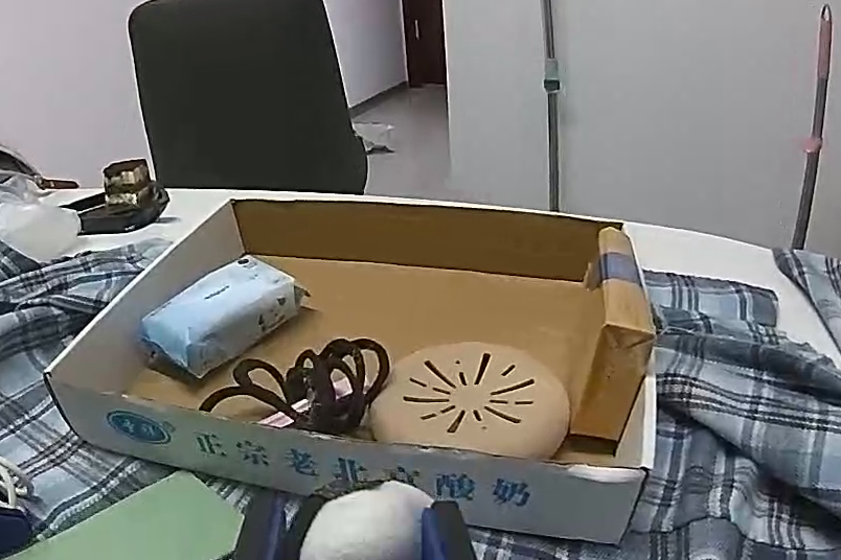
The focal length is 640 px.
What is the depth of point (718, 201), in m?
1.186
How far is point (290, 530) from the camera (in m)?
0.114
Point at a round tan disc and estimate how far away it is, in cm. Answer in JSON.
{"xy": [482, 398], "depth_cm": 25.8}
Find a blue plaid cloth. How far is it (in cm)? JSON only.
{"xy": [825, 535], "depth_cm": 19.0}
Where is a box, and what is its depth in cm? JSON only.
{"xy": [407, 276], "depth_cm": 36.9}
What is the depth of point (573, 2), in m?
1.120
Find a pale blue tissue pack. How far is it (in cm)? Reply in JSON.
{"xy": [244, 300], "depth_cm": 31.4}
